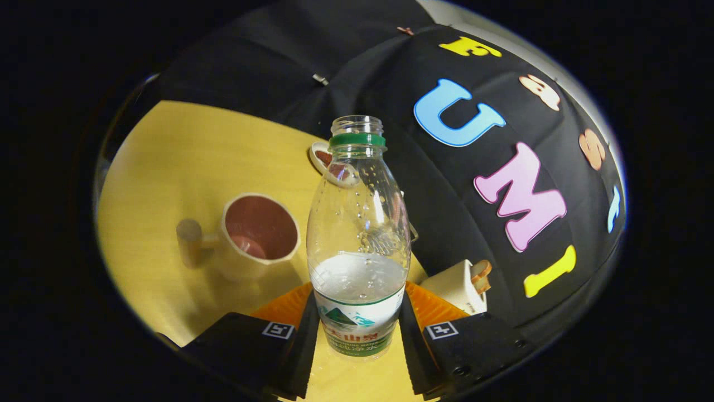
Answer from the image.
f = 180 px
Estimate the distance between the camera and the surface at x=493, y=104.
43.9 cm.
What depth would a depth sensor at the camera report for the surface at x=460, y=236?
54.3 cm.
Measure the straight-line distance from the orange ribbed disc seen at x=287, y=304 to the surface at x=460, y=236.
58.4 cm.
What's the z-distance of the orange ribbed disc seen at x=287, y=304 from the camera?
9.7 cm.
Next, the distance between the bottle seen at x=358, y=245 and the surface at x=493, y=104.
77.3 cm.
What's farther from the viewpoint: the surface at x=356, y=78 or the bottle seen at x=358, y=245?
The surface at x=356, y=78.
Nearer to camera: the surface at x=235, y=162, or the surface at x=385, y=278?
The surface at x=385, y=278.
